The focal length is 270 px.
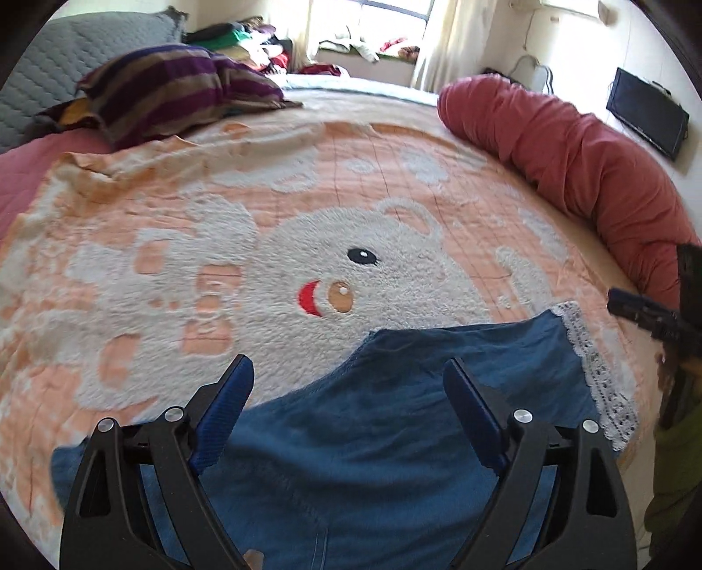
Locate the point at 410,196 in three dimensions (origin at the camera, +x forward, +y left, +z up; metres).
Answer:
(0.394, -0.095, 0.143)

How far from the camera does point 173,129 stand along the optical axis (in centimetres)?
40.6

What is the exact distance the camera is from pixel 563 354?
214 mm

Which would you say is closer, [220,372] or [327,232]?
[220,372]

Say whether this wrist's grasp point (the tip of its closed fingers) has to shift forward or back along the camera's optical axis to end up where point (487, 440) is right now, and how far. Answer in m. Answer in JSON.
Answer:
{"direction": "back", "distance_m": 0.064}

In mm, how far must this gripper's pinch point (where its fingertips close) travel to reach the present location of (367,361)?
63

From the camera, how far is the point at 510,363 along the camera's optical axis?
0.686ft

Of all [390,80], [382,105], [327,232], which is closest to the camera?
[327,232]

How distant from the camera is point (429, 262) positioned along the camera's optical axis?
302 mm

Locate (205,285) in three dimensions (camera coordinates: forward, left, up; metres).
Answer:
(0.236, 0.139, 0.003)

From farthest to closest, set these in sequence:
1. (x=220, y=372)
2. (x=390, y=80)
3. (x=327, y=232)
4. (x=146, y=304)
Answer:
(x=390, y=80) → (x=327, y=232) → (x=146, y=304) → (x=220, y=372)

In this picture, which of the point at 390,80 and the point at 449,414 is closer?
the point at 449,414

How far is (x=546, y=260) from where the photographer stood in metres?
0.350

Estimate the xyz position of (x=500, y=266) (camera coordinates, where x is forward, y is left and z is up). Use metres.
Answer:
(0.322, -0.205, 0.030)

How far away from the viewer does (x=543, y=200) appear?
1.721 ft

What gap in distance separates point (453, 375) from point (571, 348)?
9.26 inches

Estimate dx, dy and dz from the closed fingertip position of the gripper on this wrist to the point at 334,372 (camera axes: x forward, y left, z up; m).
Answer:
(0.053, 0.010, -0.024)

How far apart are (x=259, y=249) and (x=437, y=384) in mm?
218

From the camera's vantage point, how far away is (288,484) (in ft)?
0.424

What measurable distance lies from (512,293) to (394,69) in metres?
2.821

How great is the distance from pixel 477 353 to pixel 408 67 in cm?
298.4

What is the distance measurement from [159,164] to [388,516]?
529 mm

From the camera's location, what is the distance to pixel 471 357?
21.0 centimetres

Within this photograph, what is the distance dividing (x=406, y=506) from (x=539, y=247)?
435mm

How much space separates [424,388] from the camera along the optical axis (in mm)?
186

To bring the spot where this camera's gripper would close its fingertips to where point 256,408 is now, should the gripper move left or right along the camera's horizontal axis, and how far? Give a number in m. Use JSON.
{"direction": "left", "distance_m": 0.061}

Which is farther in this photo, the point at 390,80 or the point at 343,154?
the point at 390,80
